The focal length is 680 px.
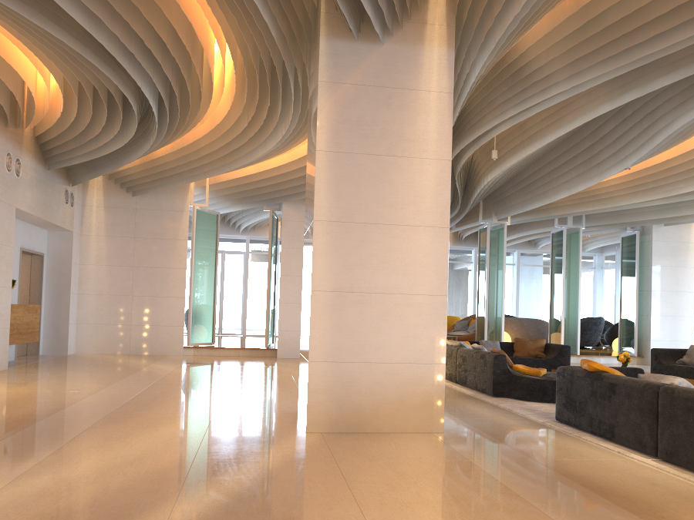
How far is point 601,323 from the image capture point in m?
20.2

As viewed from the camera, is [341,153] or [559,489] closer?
[559,489]

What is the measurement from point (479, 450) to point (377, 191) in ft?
7.96

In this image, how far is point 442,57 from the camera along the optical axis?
251 inches

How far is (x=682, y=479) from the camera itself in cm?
449

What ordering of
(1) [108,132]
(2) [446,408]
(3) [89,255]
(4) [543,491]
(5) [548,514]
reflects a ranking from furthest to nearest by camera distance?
(3) [89,255]
(1) [108,132]
(2) [446,408]
(4) [543,491]
(5) [548,514]

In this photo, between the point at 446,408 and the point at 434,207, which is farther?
the point at 446,408

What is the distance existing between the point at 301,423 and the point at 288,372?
5.46m

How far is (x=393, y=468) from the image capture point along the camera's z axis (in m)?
4.66

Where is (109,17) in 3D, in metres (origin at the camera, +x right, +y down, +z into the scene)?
(-2.15, -2.19, 6.42)

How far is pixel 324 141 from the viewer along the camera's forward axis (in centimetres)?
617

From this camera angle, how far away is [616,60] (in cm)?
654

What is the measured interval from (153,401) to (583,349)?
15.5 meters

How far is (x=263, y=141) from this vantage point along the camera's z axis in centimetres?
1083

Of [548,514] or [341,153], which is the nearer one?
[548,514]

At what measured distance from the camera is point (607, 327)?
75.9 feet

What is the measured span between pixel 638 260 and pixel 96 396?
1379 cm

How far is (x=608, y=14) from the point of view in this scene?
20.4 feet

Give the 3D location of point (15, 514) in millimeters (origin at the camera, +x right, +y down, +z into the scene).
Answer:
(-1660, 1278, 3463)

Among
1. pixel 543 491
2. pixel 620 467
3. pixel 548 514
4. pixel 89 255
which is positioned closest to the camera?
pixel 548 514

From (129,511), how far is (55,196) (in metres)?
11.2

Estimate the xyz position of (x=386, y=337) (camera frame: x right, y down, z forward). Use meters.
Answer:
(0.36, 0.69, 6.11)

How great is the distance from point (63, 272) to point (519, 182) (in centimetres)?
983
